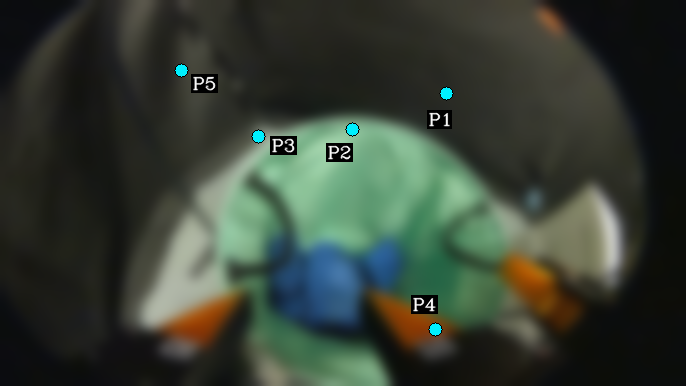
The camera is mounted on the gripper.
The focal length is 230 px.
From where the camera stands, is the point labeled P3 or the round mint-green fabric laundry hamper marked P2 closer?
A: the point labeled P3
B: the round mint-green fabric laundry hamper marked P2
B
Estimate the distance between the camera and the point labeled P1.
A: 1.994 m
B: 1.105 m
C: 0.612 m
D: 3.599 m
C
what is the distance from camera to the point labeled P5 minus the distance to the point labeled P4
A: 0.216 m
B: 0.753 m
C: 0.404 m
C
